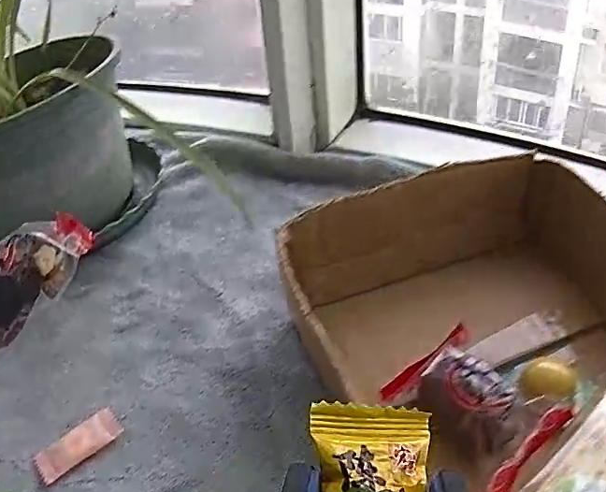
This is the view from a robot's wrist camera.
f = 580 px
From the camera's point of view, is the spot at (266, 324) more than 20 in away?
Nope.
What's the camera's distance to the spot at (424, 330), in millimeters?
296 mm.
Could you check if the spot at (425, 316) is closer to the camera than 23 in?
Yep.
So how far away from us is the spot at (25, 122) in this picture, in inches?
12.1 in.
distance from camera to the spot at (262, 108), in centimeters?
47.3 cm.
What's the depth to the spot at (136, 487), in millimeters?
244 mm.
